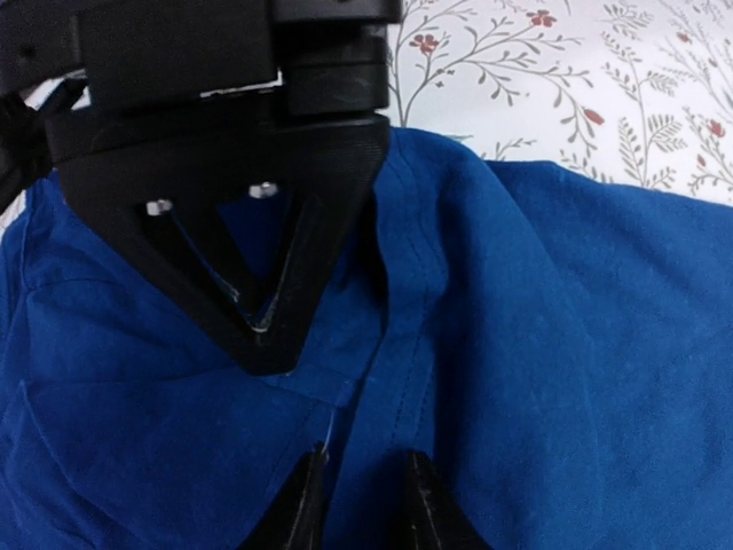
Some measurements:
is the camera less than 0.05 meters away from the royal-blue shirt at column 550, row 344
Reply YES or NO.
NO
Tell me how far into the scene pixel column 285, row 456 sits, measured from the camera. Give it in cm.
roughly 10.5 centimeters
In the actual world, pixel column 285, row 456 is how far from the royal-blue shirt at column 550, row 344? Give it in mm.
roughly 84 millimeters
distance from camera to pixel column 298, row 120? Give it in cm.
roughly 6.7 centimeters
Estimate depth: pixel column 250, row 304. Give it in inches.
roughly 4.6 inches
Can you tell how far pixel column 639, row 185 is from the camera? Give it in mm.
roughly 135 millimeters
